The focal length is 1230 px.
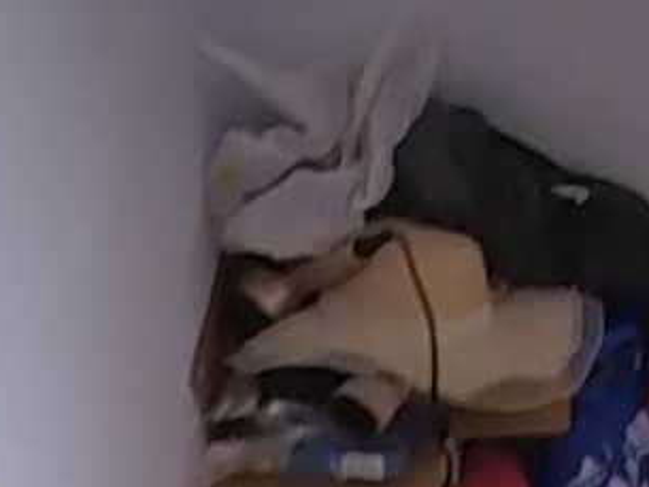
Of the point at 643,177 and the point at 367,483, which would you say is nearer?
the point at 367,483

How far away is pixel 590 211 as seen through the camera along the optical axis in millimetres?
1460

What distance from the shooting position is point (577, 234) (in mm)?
1448

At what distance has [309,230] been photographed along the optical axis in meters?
1.397

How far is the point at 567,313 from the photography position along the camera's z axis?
1407mm

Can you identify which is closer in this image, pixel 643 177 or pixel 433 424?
pixel 433 424

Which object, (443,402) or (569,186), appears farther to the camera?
(569,186)

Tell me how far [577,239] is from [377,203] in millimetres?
248

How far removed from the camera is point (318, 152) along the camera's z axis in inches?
58.30

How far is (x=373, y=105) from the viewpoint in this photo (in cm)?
145.5

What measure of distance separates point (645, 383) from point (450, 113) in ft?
1.301

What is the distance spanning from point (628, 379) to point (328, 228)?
0.393 meters

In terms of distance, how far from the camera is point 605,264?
1451 mm

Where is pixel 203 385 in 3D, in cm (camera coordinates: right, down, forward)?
(-13.7, 16.1, 139.8)

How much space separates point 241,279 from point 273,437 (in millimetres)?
188

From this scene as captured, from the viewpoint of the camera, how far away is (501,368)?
1338 mm

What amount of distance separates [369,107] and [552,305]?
316 mm

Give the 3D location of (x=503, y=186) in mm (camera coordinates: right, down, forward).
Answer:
(210, -68, 1438)

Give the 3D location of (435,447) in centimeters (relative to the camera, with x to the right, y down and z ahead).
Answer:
(12.1, 22.3, 134.1)

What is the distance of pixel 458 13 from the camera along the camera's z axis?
1.426 metres

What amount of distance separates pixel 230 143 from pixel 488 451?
45.3 cm
